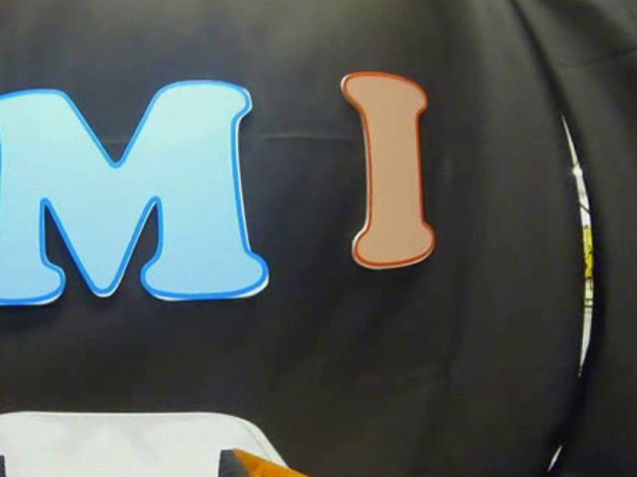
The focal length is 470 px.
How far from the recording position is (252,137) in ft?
1.756

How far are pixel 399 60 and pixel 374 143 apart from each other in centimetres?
17.0

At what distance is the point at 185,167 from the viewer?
1.617ft

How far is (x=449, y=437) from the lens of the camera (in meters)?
0.687

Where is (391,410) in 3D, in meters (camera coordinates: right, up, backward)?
(0.130, -0.278, -0.639)

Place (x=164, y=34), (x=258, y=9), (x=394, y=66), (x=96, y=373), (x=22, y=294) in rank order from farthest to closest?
(x=394, y=66), (x=258, y=9), (x=164, y=34), (x=96, y=373), (x=22, y=294)

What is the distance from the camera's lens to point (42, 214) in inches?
16.85

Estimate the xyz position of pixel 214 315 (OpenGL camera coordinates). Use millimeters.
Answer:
(-119, -101, -511)

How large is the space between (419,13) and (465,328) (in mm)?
558

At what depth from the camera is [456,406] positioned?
2.248ft

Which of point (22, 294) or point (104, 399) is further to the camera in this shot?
point (104, 399)

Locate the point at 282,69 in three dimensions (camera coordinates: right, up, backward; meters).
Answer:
(-0.028, 0.248, -0.562)

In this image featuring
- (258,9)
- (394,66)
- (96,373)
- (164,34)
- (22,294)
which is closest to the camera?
(22,294)

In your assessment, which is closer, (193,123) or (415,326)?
(193,123)

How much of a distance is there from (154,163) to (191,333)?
22.7cm

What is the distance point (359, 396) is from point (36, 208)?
1.672 feet

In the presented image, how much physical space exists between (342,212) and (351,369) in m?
0.235

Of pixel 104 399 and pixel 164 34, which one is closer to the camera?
pixel 104 399

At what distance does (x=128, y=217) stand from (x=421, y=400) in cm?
52.6

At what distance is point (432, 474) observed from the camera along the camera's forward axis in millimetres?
684

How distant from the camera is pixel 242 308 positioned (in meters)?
0.527

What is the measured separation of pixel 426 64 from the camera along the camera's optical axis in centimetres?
65.7

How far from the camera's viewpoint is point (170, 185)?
48.4cm
